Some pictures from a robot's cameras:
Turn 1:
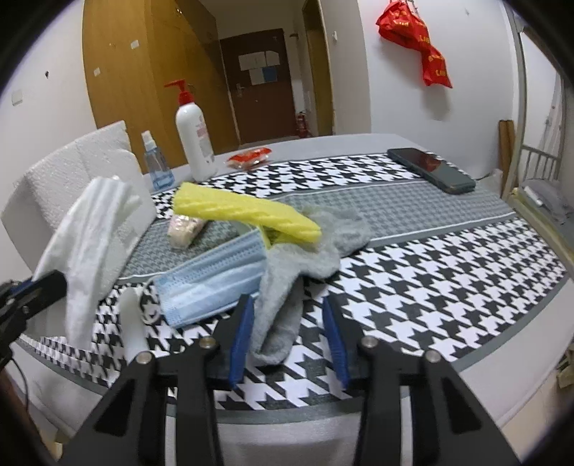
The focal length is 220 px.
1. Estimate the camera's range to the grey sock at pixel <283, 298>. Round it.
The distance from the camera to the grey sock at pixel <283, 298> comes out to 11 cm.
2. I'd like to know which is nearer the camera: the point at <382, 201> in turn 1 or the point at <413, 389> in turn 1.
The nearer to the camera, of the point at <382, 201> in turn 1 and the point at <413, 389> in turn 1, is the point at <413, 389> in turn 1.
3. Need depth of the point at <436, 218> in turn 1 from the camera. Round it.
Relative to the camera, the point at <436, 218> in turn 1 sits at a depth of 20 cm.
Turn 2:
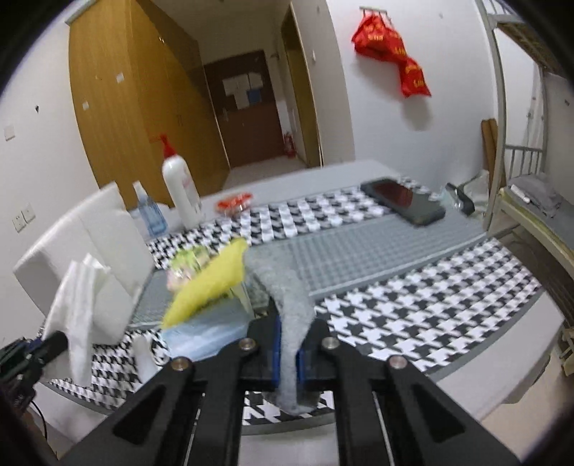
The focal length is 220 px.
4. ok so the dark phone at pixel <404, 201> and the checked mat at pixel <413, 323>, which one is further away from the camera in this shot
Depth comparison of the dark phone at pixel <404, 201> and the checked mat at pixel <413, 323>: the farther is the dark phone.
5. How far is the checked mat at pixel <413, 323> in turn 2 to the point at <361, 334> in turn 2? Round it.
The checked mat at pixel <413, 323> in turn 2 and the point at <361, 334> in turn 2 are 5 cm apart.
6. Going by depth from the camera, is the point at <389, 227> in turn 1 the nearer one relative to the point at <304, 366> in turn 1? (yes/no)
no
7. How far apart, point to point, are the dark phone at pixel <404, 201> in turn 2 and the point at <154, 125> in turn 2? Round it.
The estimated distance from the point at <154, 125> in turn 2 to the dark phone at pixel <404, 201> in turn 2 is 162 cm.
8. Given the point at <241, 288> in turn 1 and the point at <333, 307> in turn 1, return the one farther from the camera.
Between the point at <241, 288> in turn 1 and the point at <333, 307> in turn 1, the greater distance from the camera belongs to the point at <241, 288> in turn 1.
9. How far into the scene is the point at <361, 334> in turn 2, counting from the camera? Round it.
The point at <361, 334> in turn 2 appears at a camera distance of 18 cm.
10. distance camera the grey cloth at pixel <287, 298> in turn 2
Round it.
In camera coordinates, the grey cloth at pixel <287, 298> in turn 2 has a depth of 10 cm.
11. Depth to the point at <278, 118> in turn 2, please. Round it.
From where the picture was taken, the point at <278, 118> in turn 2 is about 334 cm away.
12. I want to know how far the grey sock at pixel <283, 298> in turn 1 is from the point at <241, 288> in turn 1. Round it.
A straight line from the grey sock at pixel <283, 298> in turn 1 to the point at <241, 288> in turn 1 would be 5 cm long.
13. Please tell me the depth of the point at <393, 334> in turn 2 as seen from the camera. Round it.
In camera coordinates, the point at <393, 334> in turn 2 has a depth of 17 cm.
